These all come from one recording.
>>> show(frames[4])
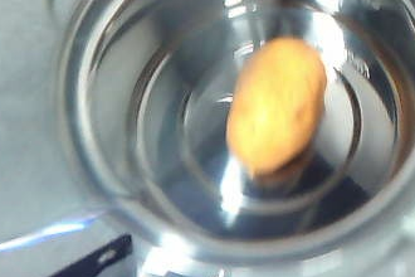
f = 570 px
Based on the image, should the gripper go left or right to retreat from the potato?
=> right
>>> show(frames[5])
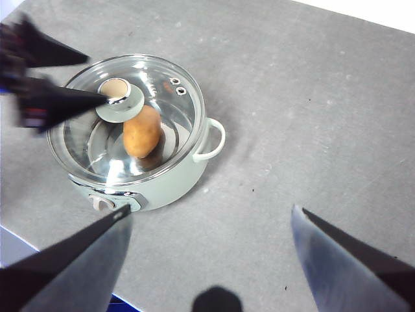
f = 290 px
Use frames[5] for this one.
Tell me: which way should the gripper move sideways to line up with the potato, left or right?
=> left
